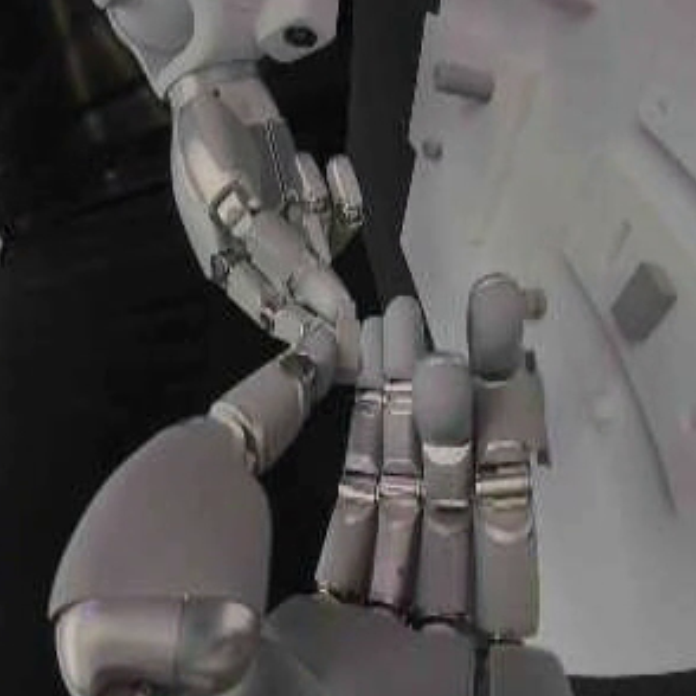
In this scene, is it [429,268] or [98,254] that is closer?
[429,268]

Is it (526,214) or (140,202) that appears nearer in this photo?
(526,214)

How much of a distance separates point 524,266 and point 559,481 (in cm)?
10.1

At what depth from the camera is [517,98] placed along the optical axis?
0.512 feet

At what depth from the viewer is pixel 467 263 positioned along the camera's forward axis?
0.251 metres

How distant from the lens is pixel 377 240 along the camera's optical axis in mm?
509

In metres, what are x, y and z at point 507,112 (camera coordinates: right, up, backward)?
(0.096, 0.113, -0.165)

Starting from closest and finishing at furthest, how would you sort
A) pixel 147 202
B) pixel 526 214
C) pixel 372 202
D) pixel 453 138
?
pixel 526 214
pixel 453 138
pixel 372 202
pixel 147 202

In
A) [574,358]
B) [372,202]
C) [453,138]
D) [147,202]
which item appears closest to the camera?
[574,358]

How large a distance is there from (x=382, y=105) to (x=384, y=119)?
2.0cm

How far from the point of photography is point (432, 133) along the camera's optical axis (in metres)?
0.257

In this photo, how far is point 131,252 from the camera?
896 millimetres

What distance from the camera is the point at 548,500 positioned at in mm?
160

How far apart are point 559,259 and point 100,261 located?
1186 mm

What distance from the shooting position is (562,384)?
154 millimetres

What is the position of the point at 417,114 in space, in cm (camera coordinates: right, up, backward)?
(6.9, 17.7, -27.9)

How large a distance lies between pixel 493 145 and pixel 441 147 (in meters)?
0.070

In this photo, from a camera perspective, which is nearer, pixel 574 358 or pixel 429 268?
pixel 574 358

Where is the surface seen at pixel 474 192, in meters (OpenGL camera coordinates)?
(0.090, 0.089, -0.215)

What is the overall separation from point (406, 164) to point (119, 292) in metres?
0.853

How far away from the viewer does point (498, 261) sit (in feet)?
0.686

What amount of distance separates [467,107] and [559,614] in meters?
0.260

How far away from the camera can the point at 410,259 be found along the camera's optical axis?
1.248 feet
